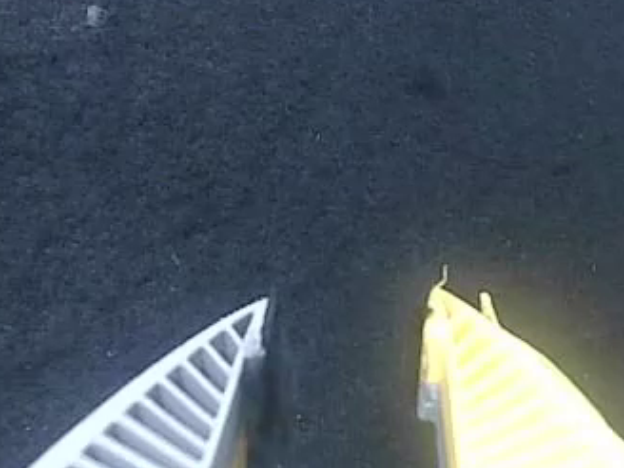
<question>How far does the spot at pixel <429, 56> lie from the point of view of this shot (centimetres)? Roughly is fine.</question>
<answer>28 cm</answer>
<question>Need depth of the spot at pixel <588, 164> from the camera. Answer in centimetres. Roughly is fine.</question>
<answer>26 cm</answer>
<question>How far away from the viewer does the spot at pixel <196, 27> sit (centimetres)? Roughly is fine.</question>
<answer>27 cm</answer>
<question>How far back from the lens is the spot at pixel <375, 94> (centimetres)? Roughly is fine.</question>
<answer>27 cm</answer>
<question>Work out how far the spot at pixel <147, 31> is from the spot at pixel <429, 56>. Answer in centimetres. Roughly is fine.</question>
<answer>9 cm</answer>
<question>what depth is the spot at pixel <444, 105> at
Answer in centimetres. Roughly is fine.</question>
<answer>27 cm</answer>
